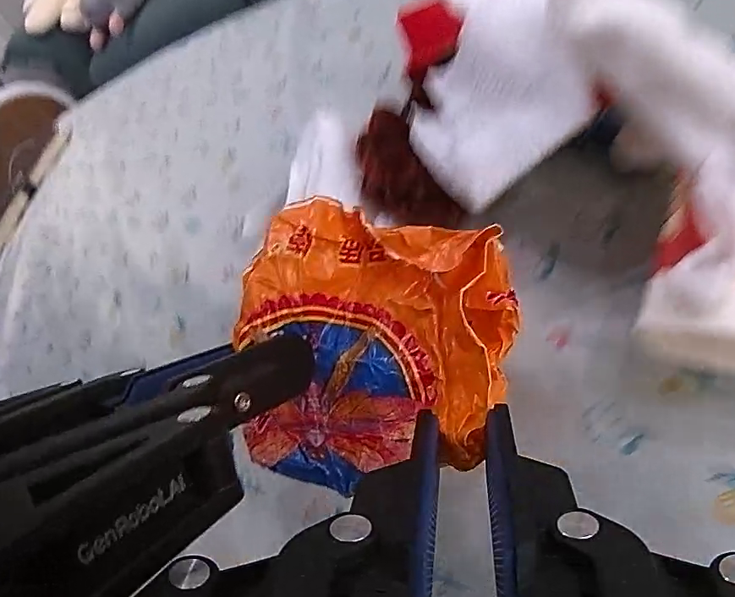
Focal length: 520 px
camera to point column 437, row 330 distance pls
I'd estimate 5.5 in.
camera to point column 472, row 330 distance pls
I'd estimate 5.2 in.
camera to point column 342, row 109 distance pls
I'd estimate 12.6 in.
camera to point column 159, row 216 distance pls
I'd estimate 14.9 in.
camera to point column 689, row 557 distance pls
I'd estimate 4.9 in.
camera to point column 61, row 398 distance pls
I'd estimate 5.3 in.
